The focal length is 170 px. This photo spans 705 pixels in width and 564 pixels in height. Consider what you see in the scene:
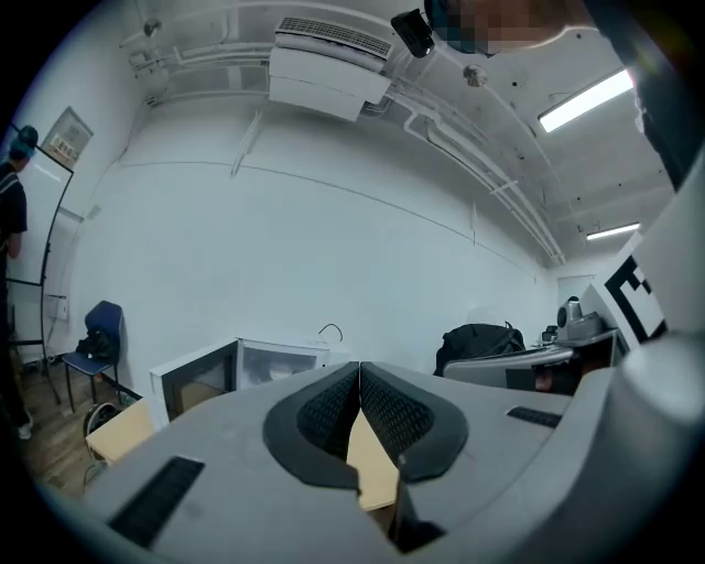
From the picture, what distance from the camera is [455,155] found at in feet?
4.032

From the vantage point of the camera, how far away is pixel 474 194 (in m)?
1.853

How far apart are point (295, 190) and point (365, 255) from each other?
729 mm

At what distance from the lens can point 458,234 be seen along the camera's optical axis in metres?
1.648

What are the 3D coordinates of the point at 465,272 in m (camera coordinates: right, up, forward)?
(1.212, 0.086, 1.632)

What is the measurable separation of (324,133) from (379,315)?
5.629ft

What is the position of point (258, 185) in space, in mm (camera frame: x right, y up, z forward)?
(-716, 704, 1031)

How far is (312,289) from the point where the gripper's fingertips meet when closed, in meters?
1.039

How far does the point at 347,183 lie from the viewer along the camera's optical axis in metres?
1.269

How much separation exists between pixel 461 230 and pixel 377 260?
1173 millimetres

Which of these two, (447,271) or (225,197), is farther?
(447,271)

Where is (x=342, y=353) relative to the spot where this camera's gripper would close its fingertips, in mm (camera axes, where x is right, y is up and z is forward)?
(-54, -205, 450)

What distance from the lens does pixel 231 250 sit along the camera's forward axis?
942mm

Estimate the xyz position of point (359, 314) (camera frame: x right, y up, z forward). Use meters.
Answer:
(0.034, -0.251, 1.203)

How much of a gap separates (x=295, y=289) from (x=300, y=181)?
32.74 inches

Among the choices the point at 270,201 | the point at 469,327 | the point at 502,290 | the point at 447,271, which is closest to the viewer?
the point at 469,327

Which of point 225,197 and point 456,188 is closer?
point 225,197

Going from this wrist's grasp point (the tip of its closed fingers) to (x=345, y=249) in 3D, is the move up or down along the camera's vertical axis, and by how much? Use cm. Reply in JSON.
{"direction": "up", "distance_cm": 28.3}

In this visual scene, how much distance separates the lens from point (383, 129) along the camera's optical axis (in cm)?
145.9

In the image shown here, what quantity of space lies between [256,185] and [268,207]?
0.220m

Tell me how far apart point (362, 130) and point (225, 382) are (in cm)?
217.5

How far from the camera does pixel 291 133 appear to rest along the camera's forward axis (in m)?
1.150

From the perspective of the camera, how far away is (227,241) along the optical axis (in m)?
0.935

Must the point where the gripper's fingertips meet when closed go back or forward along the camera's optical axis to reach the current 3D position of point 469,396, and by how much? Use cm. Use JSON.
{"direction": "back", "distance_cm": 5.3}

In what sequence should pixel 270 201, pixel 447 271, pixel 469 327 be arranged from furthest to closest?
1. pixel 447 271
2. pixel 270 201
3. pixel 469 327

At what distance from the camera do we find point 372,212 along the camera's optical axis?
4.325 feet

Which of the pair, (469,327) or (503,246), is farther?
(503,246)
